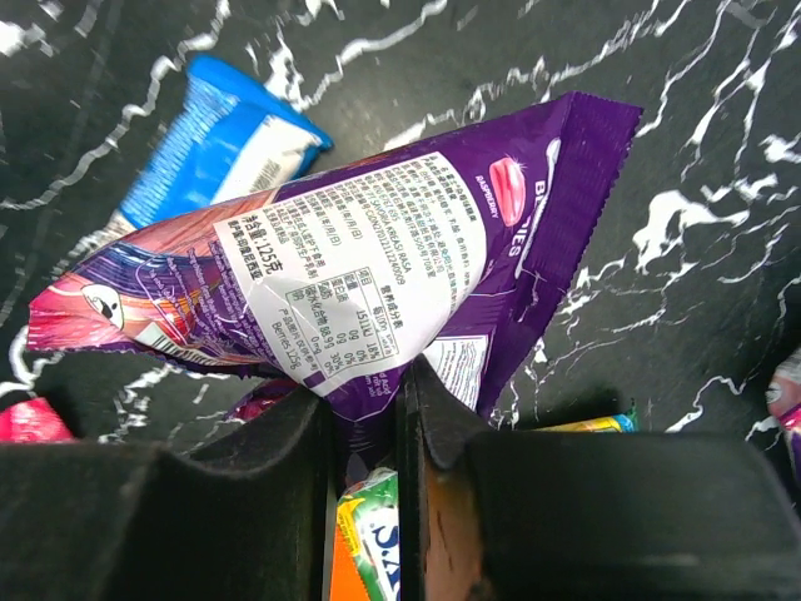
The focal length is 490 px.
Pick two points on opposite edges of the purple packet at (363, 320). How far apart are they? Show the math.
Physical span ≈ 5.9 cm
Endpoints: (317, 175), (389, 403)
Span in the image = √((389 - 317)² + (403 - 175)²) = 239 px
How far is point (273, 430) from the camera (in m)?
0.084
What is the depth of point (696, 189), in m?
0.230
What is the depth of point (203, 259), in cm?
10.4
